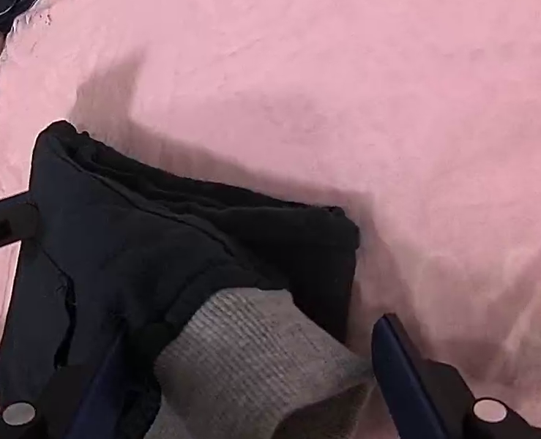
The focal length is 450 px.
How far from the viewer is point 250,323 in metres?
0.12

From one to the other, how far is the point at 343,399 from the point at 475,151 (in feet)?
0.28

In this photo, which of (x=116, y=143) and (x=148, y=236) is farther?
(x=116, y=143)

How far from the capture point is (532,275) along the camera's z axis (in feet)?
0.36

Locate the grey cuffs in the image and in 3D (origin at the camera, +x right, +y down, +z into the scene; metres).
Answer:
(250,405), at (-0.005, 0.046, 0.105)

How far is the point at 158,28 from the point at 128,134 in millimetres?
74

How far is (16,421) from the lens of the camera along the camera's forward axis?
6.9 cm

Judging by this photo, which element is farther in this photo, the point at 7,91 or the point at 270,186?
the point at 7,91

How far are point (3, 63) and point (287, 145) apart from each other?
0.58 meters

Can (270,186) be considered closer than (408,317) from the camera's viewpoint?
No

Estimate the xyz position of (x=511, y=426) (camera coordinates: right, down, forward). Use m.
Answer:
(0.046, 0.039, 0.070)

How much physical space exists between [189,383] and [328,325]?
5.0cm

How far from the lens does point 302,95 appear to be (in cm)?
18.0

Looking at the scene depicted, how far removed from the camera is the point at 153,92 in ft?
0.85

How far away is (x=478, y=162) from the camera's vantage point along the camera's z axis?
12.7 cm

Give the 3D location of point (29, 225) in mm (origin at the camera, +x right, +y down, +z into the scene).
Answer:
(-125, 4, 210)

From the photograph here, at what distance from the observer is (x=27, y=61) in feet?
1.54

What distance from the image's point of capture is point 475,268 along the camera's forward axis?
12.2 centimetres
